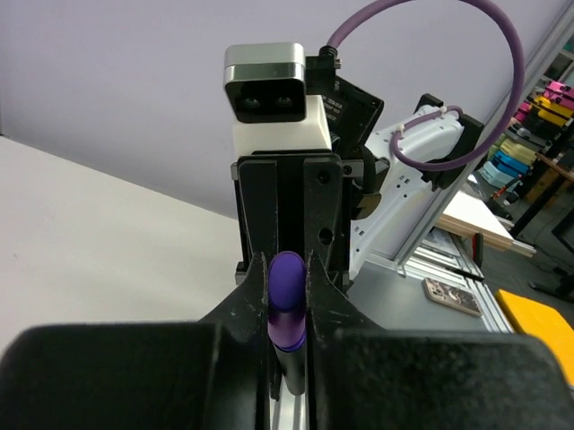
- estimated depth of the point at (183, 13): 26 inches
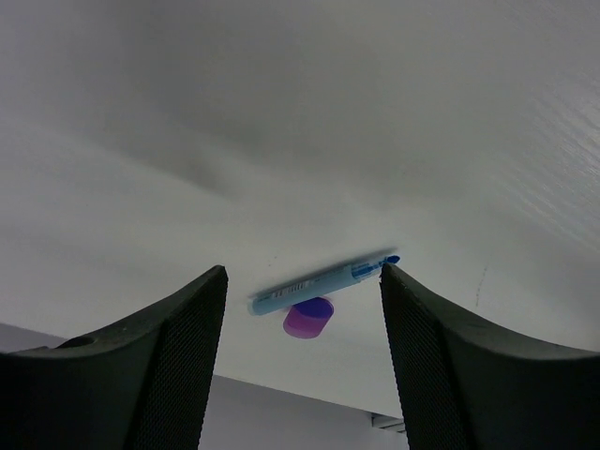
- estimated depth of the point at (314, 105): 5 inches
